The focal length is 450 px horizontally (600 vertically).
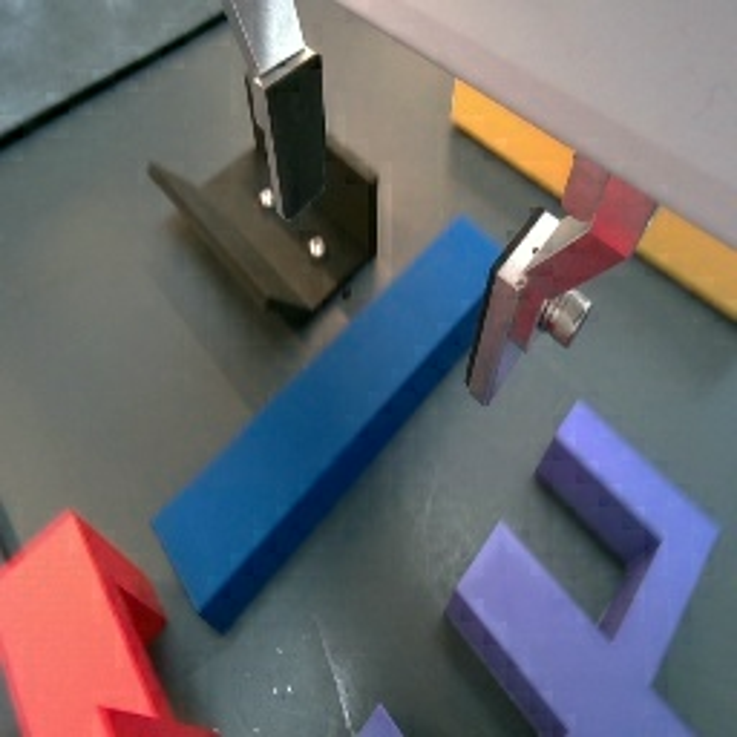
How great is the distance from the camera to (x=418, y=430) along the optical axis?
24.2cm

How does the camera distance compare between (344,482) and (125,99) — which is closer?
(344,482)

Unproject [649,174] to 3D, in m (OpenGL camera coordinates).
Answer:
(0.038, 0.019, -0.058)

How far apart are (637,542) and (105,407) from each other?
0.27 metres

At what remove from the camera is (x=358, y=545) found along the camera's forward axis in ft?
0.71

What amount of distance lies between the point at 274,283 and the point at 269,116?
0.11 m

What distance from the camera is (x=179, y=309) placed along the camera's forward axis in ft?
0.91

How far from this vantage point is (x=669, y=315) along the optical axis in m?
0.27

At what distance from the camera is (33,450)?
0.24 m

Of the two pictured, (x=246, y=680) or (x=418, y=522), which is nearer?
(x=246, y=680)

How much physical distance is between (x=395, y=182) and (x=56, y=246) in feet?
0.78

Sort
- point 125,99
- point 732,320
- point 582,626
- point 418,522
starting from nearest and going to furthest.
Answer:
point 582,626 < point 418,522 < point 732,320 < point 125,99

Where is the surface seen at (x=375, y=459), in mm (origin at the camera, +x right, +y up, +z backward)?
(8, -36, -235)

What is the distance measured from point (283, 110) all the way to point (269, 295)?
0.09m

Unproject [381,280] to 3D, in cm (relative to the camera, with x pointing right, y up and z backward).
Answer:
(1.3, 4.2, -28.6)

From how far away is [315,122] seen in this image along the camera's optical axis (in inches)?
6.72

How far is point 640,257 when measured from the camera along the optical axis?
11.50 inches

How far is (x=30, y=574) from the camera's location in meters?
0.15

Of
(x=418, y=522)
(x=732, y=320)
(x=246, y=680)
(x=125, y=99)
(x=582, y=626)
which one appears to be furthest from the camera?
(x=125, y=99)

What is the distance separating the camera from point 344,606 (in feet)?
0.67

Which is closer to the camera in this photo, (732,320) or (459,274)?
(459,274)

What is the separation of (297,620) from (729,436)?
0.773 feet
